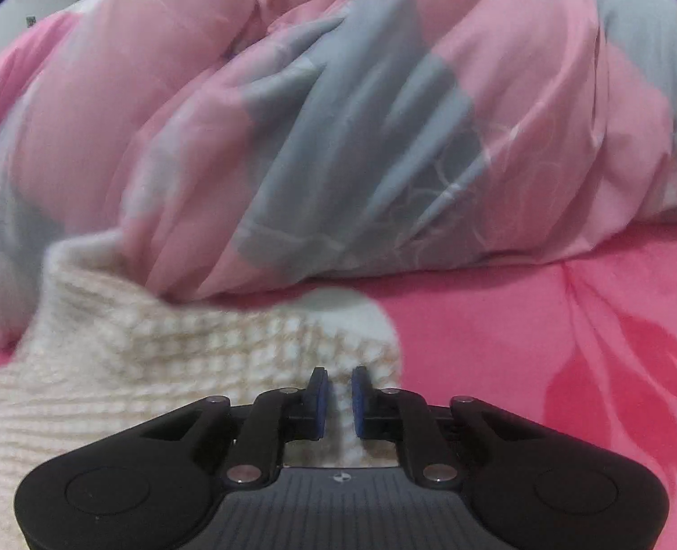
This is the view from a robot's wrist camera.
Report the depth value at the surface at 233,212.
Roughly 167 mm.
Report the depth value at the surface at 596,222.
Roughly 162 mm.
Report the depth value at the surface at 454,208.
Roughly 151 mm.
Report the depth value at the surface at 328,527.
Roughly 43 mm.
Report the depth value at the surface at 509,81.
Roughly 121 mm.
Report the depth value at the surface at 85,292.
Roughly 171 mm.
